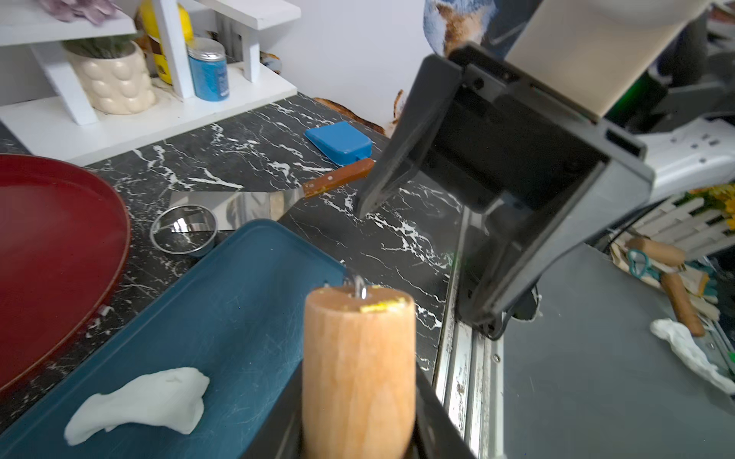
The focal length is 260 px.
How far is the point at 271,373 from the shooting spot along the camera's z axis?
0.895 feet

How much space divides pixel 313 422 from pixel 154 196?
42.4cm

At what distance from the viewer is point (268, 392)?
26.2 cm

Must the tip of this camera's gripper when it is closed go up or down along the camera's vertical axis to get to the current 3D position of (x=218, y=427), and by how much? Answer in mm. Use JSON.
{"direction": "down", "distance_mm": 126}

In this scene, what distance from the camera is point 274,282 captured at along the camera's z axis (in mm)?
335

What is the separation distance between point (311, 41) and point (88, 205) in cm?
54.6

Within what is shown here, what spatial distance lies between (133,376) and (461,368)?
36.5 cm

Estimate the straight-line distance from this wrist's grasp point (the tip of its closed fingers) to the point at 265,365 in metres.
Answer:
0.226

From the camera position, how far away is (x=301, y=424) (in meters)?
0.068

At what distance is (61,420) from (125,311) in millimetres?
90

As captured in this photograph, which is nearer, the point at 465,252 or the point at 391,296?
the point at 391,296

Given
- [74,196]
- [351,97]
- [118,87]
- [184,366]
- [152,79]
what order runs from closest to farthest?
[184,366] → [74,196] → [118,87] → [152,79] → [351,97]

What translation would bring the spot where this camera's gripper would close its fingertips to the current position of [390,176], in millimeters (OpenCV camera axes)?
(16, -74, 42)

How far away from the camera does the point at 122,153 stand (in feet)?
1.302

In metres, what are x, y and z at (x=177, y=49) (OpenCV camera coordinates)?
(-0.312, -0.280, 0.438)

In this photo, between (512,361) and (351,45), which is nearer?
(512,361)

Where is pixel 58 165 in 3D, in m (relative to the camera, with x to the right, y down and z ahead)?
(-0.389, -0.071, 0.331)

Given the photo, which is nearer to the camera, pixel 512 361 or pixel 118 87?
pixel 512 361

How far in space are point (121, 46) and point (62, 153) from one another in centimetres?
17.2

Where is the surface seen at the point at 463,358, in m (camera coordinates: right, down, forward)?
(0.141, 0.171, 0.348)

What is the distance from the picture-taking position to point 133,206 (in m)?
0.351

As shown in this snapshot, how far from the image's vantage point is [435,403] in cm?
7.4

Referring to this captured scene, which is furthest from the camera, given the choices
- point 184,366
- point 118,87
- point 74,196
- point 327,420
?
point 118,87

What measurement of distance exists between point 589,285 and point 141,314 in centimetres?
72.1

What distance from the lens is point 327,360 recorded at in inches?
2.50

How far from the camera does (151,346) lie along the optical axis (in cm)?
26.1

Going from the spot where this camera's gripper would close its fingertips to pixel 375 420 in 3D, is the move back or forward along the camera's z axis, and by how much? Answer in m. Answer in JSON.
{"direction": "back", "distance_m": 0.032}
